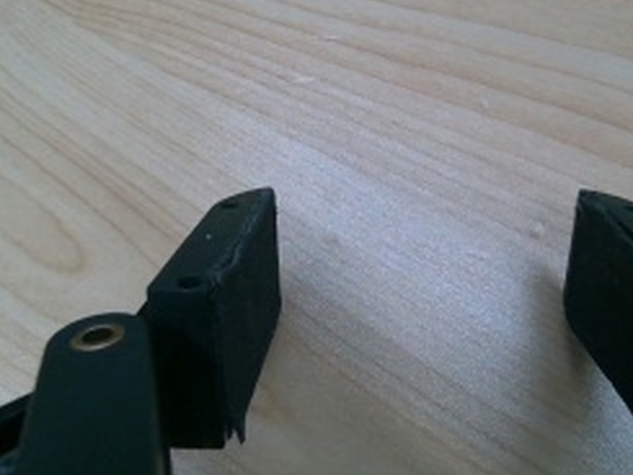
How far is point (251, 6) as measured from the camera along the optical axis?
147 mm

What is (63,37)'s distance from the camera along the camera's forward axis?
0.147 m

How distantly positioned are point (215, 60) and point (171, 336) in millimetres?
90

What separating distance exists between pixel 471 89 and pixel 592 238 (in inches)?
2.34

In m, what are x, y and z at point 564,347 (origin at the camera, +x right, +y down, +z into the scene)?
(0.045, 0.020, 0.099)

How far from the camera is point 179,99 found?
13.4 centimetres

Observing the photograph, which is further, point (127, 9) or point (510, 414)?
point (127, 9)

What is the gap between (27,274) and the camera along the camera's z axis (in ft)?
0.383

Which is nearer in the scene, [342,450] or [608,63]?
[342,450]

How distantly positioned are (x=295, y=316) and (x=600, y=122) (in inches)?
3.19

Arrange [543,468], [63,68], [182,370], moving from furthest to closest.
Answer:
[63,68] → [543,468] → [182,370]

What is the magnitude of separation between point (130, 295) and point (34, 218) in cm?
2.9

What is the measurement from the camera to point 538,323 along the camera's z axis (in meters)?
0.102

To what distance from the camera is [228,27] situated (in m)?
0.144

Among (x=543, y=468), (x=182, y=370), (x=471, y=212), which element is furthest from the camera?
(x=471, y=212)

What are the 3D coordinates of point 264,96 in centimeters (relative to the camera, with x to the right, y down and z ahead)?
(-1.2, -3.3, 13.3)

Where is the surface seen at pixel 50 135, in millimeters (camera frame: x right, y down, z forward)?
(-59, -23, 133)

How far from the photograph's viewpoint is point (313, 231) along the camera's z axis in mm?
116

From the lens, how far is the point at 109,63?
0.465ft

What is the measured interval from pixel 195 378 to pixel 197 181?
61 millimetres

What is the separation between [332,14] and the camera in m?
0.143

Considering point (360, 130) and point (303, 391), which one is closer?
point (303, 391)
